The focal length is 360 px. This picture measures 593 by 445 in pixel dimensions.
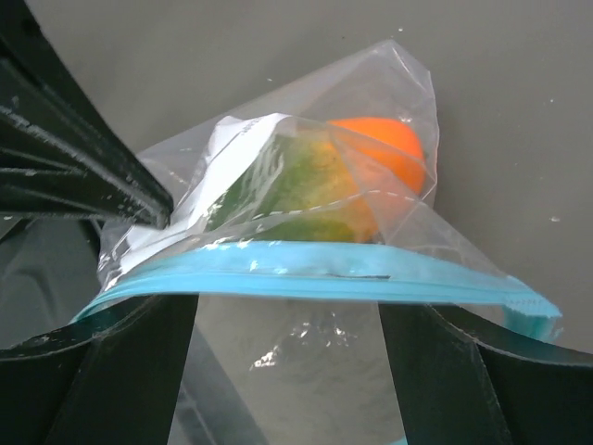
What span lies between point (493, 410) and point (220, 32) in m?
0.303

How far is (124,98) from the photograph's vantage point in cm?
30.3

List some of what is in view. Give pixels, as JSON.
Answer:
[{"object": "zip strip", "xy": [315, 283]}]

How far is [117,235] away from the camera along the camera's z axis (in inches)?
6.49

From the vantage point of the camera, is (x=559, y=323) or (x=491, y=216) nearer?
(x=559, y=323)

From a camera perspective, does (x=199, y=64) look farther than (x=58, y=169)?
Yes

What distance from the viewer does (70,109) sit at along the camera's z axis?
0.429 feet

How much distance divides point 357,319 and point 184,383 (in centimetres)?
11.7

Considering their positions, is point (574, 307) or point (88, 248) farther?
point (88, 248)

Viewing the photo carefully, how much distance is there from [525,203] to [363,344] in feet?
0.369

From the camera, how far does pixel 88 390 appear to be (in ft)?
0.224

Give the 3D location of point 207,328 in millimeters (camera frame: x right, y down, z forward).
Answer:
(-57, 65, 230)

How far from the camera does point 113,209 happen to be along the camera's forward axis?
0.152 m

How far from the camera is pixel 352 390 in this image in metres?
0.194

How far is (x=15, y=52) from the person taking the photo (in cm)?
11.8

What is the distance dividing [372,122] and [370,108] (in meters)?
0.055

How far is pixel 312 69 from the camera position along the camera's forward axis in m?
0.248

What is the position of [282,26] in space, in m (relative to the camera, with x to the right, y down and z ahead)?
(-0.011, -0.147, 0.266)
